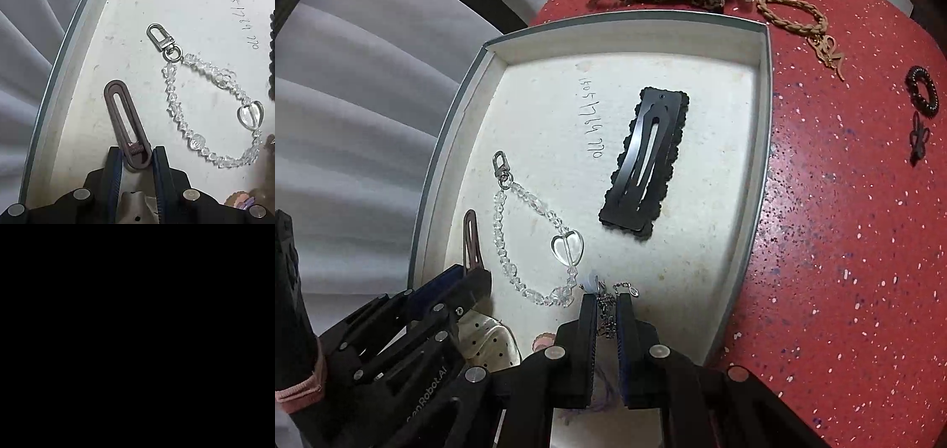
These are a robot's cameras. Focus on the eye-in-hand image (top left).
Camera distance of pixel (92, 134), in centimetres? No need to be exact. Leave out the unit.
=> 14
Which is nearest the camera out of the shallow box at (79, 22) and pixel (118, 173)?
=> pixel (118, 173)
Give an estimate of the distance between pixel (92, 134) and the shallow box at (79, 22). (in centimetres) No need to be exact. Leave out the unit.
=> 7
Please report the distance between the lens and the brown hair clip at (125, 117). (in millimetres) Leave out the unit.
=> 137
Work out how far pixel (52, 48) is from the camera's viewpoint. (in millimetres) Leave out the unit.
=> 415
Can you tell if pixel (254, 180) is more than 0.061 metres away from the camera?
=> yes
